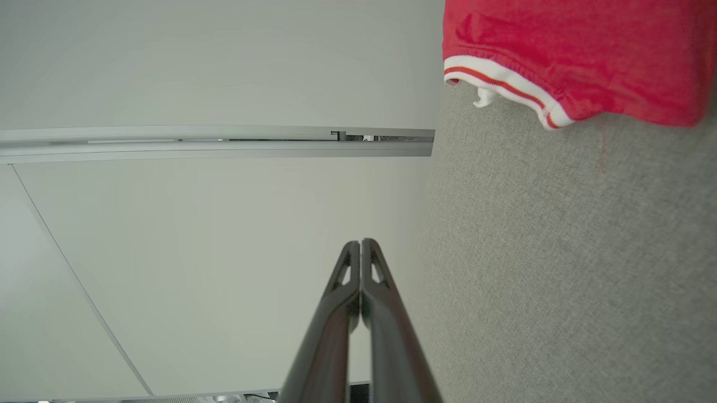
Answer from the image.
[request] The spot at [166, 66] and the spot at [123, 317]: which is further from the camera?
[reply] the spot at [123, 317]
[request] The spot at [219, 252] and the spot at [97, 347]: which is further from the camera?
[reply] the spot at [97, 347]
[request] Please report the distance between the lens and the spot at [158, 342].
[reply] 21.9 inches
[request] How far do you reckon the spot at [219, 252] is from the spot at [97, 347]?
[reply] 15.1 inches
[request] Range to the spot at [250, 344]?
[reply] 23.2 inches
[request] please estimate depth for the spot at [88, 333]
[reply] 20.7 inches
